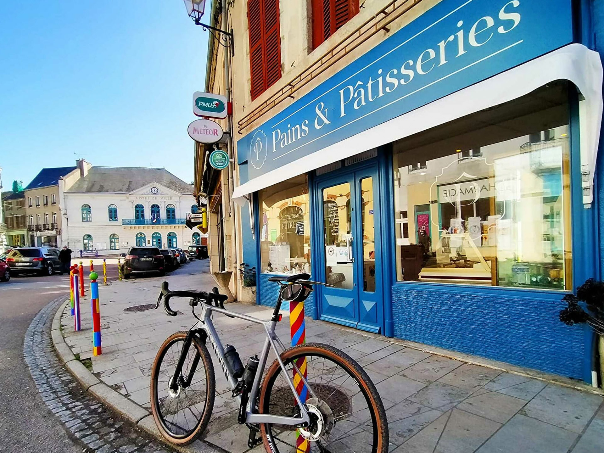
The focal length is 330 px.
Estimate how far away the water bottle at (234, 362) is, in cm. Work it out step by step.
Edges: (227, 345), (240, 378)
Actual size ≈ 25.7 cm
Size in the image = sqrt((240 - 227)^2 + (378 - 345)^2) = 35 px
Depth = focal length * actual size / size in the image = 330 * 25.7 / 35 = 242.3 cm
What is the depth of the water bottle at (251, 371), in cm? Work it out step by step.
Edges: (256, 354), (247, 391)
Actual size ≈ 25.6 cm
Size in the image = sqrt((256 - 247)^2 + (391 - 354)^2) = 38 px
Depth = focal length * actual size / size in the image = 330 * 25.6 / 38 = 222.3 cm
